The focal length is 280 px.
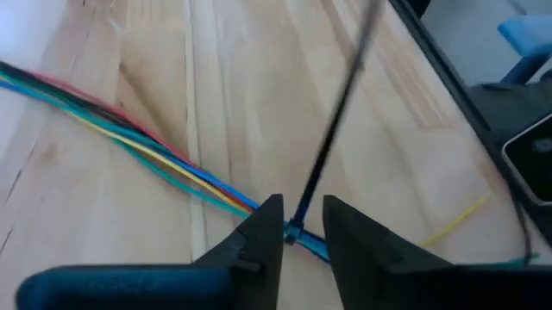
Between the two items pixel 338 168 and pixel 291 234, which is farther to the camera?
pixel 338 168

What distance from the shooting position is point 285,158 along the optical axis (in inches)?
7.06

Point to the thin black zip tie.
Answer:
(324, 151)

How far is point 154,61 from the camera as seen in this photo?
8.18 inches

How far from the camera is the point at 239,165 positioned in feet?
0.567

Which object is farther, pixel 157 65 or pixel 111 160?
pixel 157 65

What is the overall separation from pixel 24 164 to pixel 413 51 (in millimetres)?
298

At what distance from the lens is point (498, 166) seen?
7.37 inches

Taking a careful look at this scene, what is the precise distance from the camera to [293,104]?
202 millimetres

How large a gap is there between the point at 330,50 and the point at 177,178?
164 mm

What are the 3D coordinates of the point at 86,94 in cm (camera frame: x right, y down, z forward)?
(-12.9, -4.3, 18.6)

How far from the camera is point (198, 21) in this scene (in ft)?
0.779

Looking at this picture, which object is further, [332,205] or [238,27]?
[238,27]

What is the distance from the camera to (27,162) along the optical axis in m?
0.158

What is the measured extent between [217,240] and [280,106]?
0.102 m

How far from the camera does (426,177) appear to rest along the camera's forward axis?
0.601ft

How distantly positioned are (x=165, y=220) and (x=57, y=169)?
71 mm

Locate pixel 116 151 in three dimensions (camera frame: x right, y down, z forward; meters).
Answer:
(-0.098, -0.004, 0.168)
